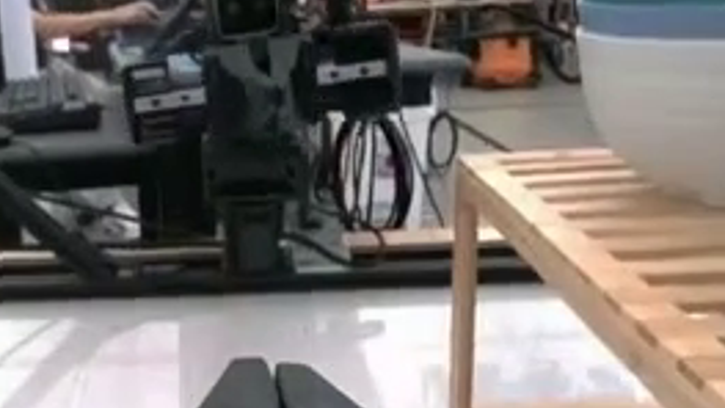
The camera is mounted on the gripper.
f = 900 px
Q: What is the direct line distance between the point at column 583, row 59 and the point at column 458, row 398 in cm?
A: A string stretched from the point at column 583, row 59 to the point at column 458, row 398 would measure 26.5 cm.
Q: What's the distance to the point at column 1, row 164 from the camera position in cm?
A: Seen from the camera, the point at column 1, row 164 lies at a depth of 123.3 cm.
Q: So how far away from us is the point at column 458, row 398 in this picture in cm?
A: The estimated depth of the point at column 458, row 398 from the camera is 61.8 cm.
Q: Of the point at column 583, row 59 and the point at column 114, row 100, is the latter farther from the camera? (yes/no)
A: Yes.
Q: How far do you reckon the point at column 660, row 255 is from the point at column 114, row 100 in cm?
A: In the real scene, the point at column 660, row 255 and the point at column 114, row 100 are separated by 132.9 cm, point to point.
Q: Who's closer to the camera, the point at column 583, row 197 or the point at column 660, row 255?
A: Looking at the point at column 583, row 197 and the point at column 660, row 255, what sits nearer the lens is the point at column 660, row 255.
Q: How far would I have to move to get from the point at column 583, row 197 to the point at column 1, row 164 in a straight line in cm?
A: The point at column 1, row 164 lies at a distance from the point at column 583, row 197 of about 100.5 cm.
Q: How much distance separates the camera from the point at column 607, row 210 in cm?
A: Looking through the camera, the point at column 607, row 210 is about 42.9 cm away.
